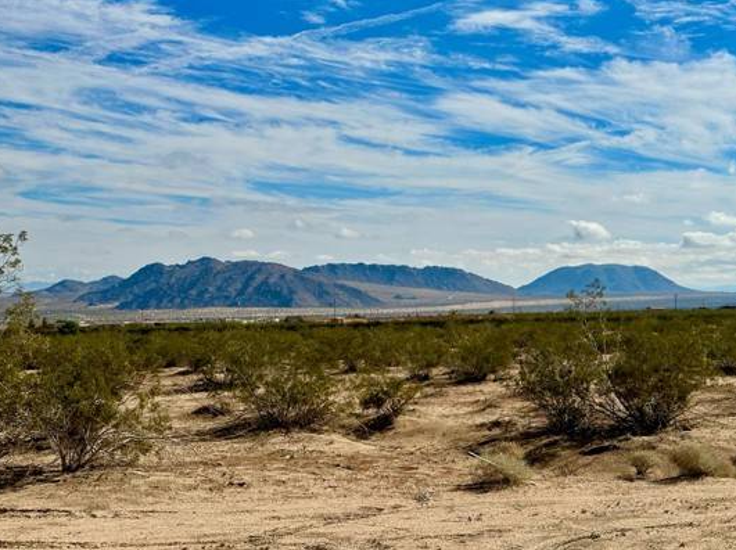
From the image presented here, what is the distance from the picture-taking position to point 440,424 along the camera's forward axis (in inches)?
777

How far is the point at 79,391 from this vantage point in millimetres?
14232

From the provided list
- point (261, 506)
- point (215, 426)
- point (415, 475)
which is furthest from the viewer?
point (215, 426)

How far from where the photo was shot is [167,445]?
1692 centimetres

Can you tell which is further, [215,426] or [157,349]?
[157,349]

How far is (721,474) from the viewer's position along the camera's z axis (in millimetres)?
13419

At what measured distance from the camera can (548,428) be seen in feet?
59.0

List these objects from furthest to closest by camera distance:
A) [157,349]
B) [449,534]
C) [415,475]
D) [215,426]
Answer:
1. [157,349]
2. [215,426]
3. [415,475]
4. [449,534]

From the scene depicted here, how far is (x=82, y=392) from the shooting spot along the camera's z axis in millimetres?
14256

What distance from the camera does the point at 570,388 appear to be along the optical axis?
17574 mm

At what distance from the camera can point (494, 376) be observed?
1165 inches

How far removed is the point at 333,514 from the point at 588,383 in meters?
7.74

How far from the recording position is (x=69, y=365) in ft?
48.6

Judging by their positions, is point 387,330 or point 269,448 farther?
point 387,330

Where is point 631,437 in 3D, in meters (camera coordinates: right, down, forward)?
(4.99, 3.08, 16.46)

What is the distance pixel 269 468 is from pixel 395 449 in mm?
3062

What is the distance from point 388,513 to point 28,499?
534cm

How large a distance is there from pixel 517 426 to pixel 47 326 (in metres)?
57.6

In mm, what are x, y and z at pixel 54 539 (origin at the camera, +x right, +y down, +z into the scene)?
(-3726, 3150, 10349)

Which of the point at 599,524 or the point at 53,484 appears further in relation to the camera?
the point at 53,484

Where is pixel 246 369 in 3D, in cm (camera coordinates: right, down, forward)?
(-291, 225, 2074)

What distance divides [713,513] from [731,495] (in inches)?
48.1

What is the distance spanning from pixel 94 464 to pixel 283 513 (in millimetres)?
4562
